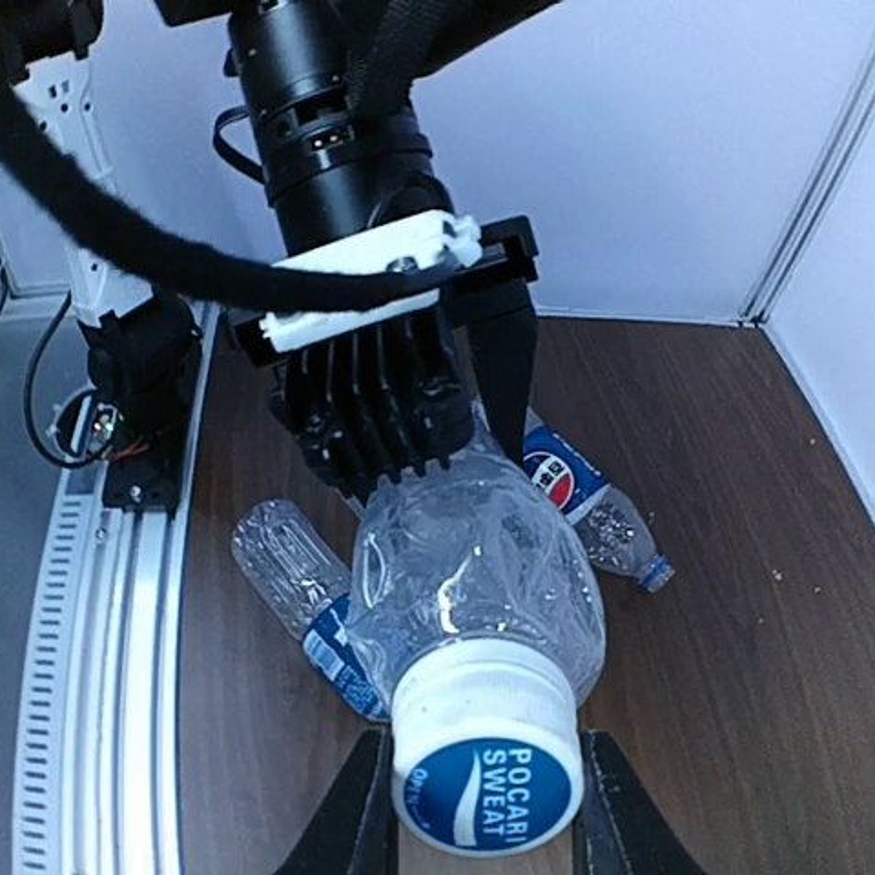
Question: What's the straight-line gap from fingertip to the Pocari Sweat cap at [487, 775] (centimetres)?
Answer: 1.6 centimetres in a straight line.

